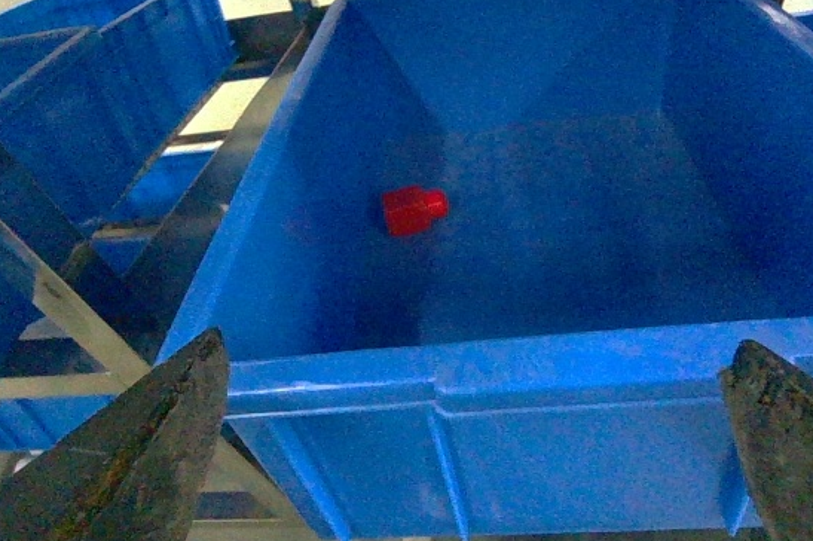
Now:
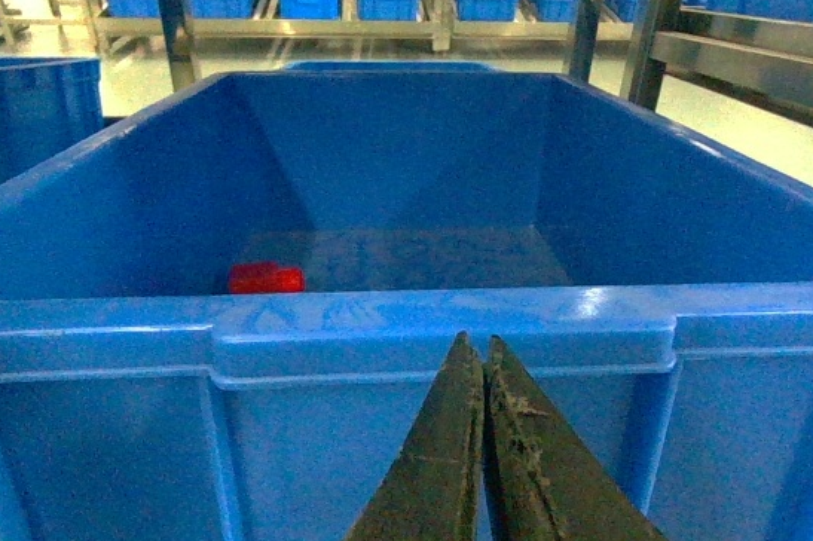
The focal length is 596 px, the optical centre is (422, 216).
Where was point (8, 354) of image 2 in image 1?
[299, 398]
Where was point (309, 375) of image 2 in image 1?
[505, 408]
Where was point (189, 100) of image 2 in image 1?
[325, 54]
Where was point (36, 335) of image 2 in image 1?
[315, 388]
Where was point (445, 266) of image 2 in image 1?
[574, 165]
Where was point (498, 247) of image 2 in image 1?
[626, 137]
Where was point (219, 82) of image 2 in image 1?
[344, 13]
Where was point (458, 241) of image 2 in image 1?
[585, 134]
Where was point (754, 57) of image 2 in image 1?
out of view
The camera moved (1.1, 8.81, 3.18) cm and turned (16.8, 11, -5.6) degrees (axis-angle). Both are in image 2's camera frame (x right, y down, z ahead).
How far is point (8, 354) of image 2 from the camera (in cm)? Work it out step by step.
Same point in image 1: (299, 398)
Lens distortion: small
With the camera's turn undone = (299, 398) rotated by (-16.8, -11, 5.6) degrees = (111, 614)
Parallax in y = 614 − 354 = 260 px
Pixels from centre = 614 − 216 = 398 px
Depth = (focal length × move down − pixels from centre × move ahead) ÷ parallax = (596 × 8.81 − 398 × 3.18) ÷ 260 = (5250.76 − 1265.64) ÷ 260 = 3985.12 ÷ 260 = 15.3 cm
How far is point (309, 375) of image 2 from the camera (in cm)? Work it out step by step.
Same point in image 1: (505, 408)
Lens distortion: small
With the camera's turn undone = (505, 408) rotated by (-16.8, -11, 5.6) degrees = (362, 629)
Parallax in y = 629 − 375 = 254 px
Pixels from centre = 629 − 216 = 413 px
Depth = (focal length × move down − pixels from centre × move ahead) ÷ parallax = (596 × 8.81 − 413 × 3.18) ÷ 254 = (5250.76 − 1313.34) ÷ 254 = 3937.42 ÷ 254 = 15.5 cm
